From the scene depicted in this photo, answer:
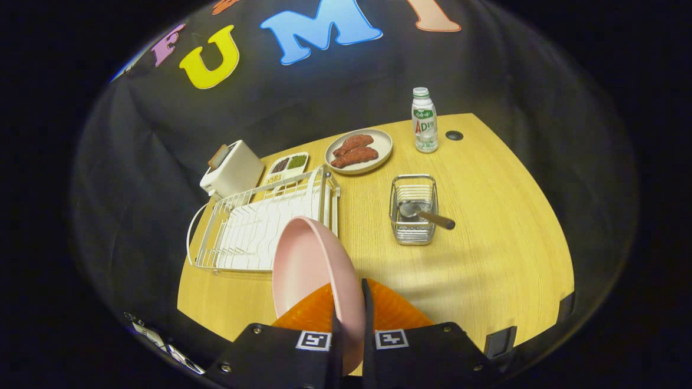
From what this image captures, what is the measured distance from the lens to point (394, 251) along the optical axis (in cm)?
31.8

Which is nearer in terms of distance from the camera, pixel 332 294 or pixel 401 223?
pixel 332 294

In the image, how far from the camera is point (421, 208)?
325mm

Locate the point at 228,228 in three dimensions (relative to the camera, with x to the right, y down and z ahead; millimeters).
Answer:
(-367, 114, 512)

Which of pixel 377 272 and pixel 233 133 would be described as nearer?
pixel 377 272

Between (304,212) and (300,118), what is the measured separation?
437 millimetres

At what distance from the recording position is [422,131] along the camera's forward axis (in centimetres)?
42.7

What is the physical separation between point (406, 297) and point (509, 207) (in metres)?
0.29

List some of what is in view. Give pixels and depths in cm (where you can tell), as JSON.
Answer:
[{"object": "white wire dish rack", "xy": [255, 226]}, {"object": "black table grommet", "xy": [454, 135], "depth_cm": 49.8}, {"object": "small divided dish", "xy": [287, 165], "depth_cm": 62.8}, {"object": "pink plate", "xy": [308, 268]}, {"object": "small wire basket", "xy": [413, 210]}, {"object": "wooden table", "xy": [491, 250], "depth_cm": 24.5}]

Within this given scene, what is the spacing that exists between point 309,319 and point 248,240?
1.468 ft

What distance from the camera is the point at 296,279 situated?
0.722 ft

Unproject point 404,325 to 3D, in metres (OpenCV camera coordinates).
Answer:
(0.028, 0.073, 0.070)

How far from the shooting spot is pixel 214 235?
0.53 m

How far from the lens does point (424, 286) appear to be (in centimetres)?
25.2

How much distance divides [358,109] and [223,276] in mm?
741

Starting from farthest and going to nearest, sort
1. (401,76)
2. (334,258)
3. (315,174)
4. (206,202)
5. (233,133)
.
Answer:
(206,202), (233,133), (401,76), (315,174), (334,258)

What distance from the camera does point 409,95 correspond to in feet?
1.84

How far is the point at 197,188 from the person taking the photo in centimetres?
90.9
